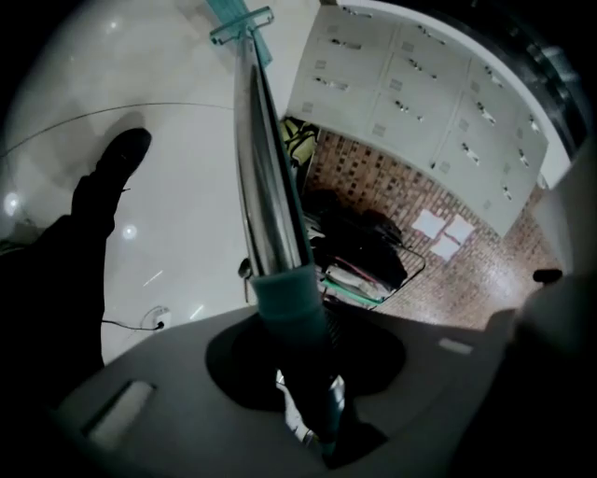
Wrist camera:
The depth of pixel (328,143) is 1.052 m.
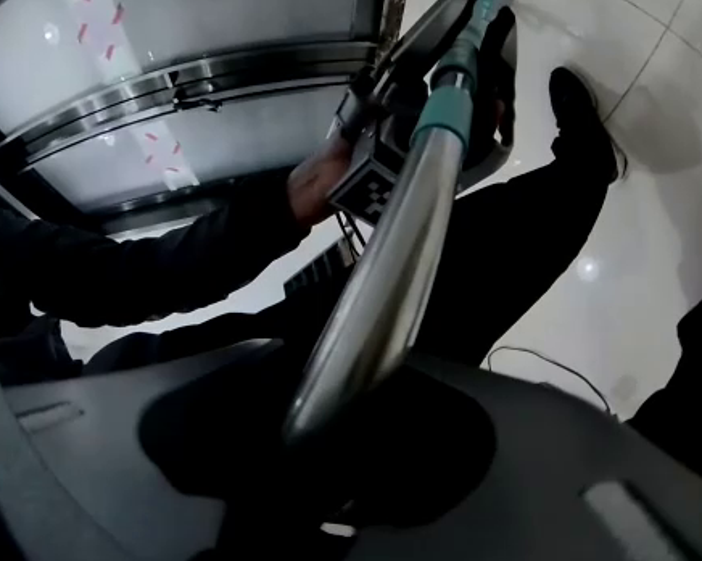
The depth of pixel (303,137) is 1.422 m.
